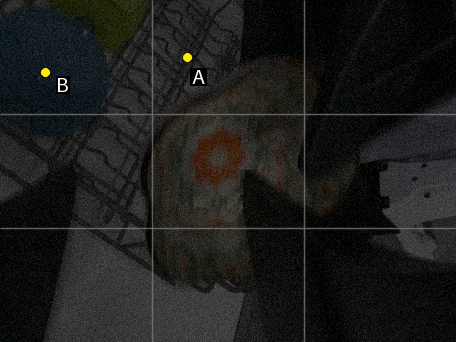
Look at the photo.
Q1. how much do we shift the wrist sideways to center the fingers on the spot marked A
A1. Right 18 millimetres.

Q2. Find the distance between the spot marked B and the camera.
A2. 306 millimetres.

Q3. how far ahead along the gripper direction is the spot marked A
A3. 307 millimetres.

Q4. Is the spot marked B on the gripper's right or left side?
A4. Left.

